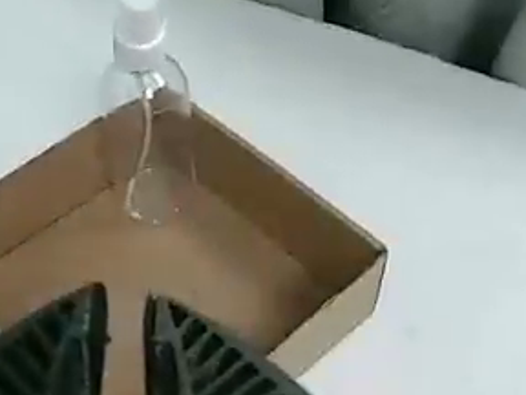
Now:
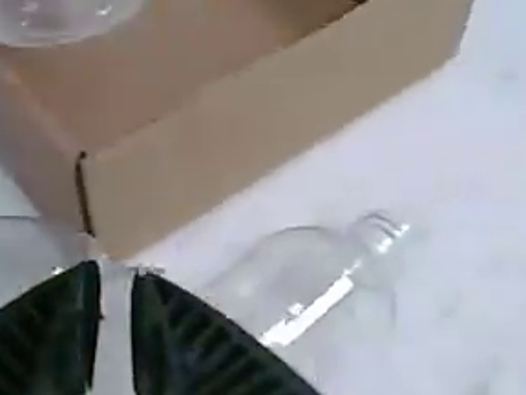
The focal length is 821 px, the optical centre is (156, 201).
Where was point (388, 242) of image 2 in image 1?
out of view
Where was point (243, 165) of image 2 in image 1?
out of view
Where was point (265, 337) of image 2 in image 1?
out of view
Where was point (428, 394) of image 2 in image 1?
out of view
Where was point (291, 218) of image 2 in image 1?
out of view
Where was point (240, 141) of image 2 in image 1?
out of view
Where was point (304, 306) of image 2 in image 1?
out of view
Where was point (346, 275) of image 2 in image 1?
out of view
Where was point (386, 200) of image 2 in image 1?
out of view
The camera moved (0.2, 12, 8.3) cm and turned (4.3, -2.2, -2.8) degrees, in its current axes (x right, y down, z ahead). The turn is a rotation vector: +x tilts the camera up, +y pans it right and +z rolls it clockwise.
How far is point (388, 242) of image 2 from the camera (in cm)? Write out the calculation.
Same point in image 1: out of view, so can't triangulate
Depth by eye ~ 24.7 cm
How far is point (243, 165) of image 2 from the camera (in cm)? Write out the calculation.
Same point in image 1: out of view, so can't triangulate
Depth by eye ~ 25.3 cm
